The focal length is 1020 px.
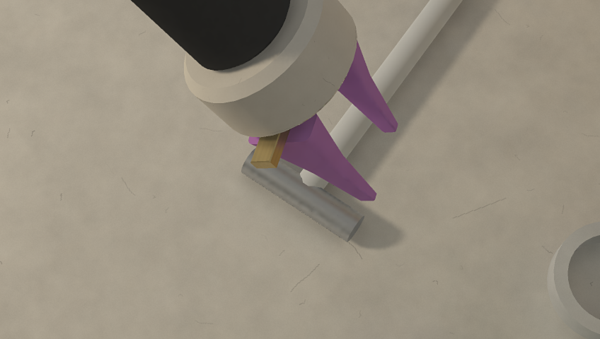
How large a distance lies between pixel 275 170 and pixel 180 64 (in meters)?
0.15

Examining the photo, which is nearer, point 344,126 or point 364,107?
point 364,107

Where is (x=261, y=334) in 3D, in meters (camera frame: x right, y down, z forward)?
(-0.032, 0.136, 0.843)

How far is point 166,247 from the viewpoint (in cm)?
87.0

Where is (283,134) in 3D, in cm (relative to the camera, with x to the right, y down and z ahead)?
(-0.7, -1.6, 45.5)

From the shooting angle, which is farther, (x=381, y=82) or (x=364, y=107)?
(x=381, y=82)

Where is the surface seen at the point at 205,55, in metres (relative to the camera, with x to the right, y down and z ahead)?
(-0.039, -0.048, 0.426)

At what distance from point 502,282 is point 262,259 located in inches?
8.00

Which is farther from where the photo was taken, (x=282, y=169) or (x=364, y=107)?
(x=282, y=169)

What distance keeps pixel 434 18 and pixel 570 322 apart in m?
0.29

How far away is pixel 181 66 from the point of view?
3.063ft

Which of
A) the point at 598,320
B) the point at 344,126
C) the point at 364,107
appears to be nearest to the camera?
the point at 364,107

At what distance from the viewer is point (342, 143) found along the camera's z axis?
34.63 inches

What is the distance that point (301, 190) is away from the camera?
86.2 centimetres

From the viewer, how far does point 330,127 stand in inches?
35.91

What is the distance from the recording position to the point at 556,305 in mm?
844

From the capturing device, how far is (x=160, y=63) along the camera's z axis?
93.5cm

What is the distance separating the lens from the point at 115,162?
89.9cm

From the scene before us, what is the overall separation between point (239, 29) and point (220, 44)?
0.42 inches

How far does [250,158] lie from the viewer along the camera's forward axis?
872 millimetres

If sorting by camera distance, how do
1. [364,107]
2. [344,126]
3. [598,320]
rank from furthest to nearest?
[344,126] → [598,320] → [364,107]

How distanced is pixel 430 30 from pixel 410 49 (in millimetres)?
28

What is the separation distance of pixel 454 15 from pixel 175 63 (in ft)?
0.87
